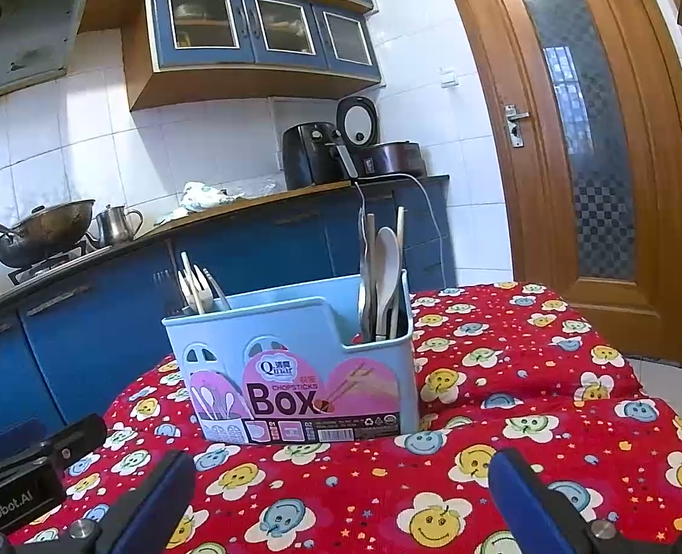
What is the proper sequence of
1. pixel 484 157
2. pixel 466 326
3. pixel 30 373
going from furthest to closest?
pixel 484 157 > pixel 30 373 > pixel 466 326

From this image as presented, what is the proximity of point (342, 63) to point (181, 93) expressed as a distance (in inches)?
27.38

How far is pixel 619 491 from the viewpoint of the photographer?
13.1 cm

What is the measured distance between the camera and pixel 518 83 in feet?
3.992

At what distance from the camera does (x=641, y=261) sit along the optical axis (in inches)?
42.50

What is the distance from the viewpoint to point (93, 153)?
1.038 metres

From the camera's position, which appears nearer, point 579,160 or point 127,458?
point 127,458

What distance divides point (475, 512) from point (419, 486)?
0.040 meters

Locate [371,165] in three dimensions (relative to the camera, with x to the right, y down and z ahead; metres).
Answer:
(0.129, -0.484, 1.546)

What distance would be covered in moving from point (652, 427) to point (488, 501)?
0.431 feet

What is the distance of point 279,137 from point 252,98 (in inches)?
9.02

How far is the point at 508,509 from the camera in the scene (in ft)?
0.266

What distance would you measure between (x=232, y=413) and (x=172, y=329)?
82 millimetres

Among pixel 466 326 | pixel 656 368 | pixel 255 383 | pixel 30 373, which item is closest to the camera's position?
pixel 255 383

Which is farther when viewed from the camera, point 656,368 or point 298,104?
point 298,104

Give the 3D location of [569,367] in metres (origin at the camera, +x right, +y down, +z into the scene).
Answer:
(0.197, 0.069, 0.268)

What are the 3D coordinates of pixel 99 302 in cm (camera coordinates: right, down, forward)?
(-50.6, 3.1, 65.9)

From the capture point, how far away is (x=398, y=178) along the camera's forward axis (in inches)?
56.70

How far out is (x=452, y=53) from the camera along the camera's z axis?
1.372 meters

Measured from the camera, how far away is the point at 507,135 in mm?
1328

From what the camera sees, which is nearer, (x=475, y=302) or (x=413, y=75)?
(x=475, y=302)

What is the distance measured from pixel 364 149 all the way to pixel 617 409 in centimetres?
149.6

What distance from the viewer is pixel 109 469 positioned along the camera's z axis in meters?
0.247
